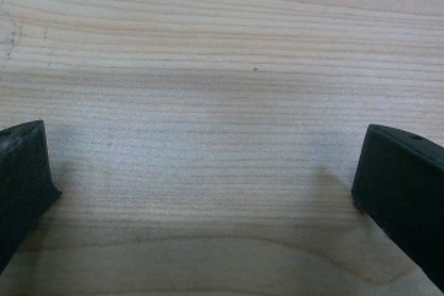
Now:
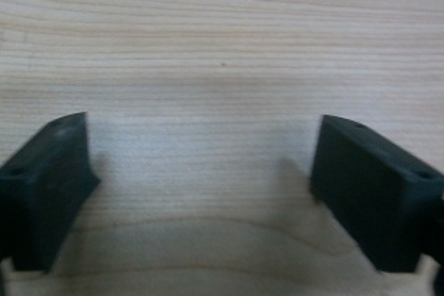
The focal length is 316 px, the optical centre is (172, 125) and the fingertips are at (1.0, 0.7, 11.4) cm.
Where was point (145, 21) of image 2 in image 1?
[172, 19]
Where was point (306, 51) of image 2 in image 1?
[345, 58]
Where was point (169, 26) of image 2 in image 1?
[197, 26]
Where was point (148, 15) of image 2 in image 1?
[175, 13]
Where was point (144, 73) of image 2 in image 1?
[170, 75]
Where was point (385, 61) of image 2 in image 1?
[431, 72]
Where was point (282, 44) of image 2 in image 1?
[318, 49]
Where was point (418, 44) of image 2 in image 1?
out of view
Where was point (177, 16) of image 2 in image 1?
[206, 16]
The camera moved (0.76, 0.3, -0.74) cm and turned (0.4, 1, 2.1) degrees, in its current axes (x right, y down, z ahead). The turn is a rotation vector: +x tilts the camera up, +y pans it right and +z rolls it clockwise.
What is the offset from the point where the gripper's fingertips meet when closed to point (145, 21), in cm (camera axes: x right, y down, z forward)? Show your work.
In image 1: (172, 19)
Lens distortion: small
Corrected for the turn = (172, 19) rotated by (-0.4, -1, -2.1) degrees = (163, 22)
Shift in x = 163 - 145 = 18 px
Pixels from centre = 163 - 172 = -9 px
Depth = (focal length * move right - pixels from centre * move ahead) / shift = (316 * 0.76 - (-9) * (-0.74)) / 18 = (240.16 - 6.66) / 18 = 233.5 / 18 = 13.0 cm
Right of the camera = (x - centre x) * depth / focal length = (145 - 172) * 13.0 / 316 = -1.1 cm
Down from the camera = (y - centre y) * depth / focal length = (21 - 125) * 13.0 / 316 = -4.3 cm
From the fingertips = (right, down, depth) - fingertips = (-1.1, -4.3, 13.0) - (1.0, 0.7, 11.4) = (-2.1, -5.0, 1.6) cm
Between the fingers? no
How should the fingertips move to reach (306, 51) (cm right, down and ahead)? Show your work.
In image 1: (345, 58)
Lens distortion: small
Corrected for the turn = (345, 58) rotated by (-0.4, -1, -2.1) degrees = (335, 55)
Shift in x = 335 - 306 = 29 px
Pixels from centre = 335 - 172 = 163 px
Depth = (focal length * move right - pixels from centre * move ahead) / shift = (316 * 0.76 - 163 * (-0.74)) / 29 = (240.16 - (-120.62)) / 29 = 360.78 / 29 = 12.4 cm
Right of the camera = (x - centre x) * depth / focal length = (306 - 172) * 12.4 / 316 = 5.3 cm
Down from the camera = (y - centre y) * depth / focal length = (51 - 125) * 12.4 / 316 = -2.9 cm
From the fingertips = (right, down, depth) - fingertips = (5.3, -2.9, 12.4) - (1.0, 0.7, 11.4) = (4.3, -3.6, 1.0) cm
Between the fingers? no
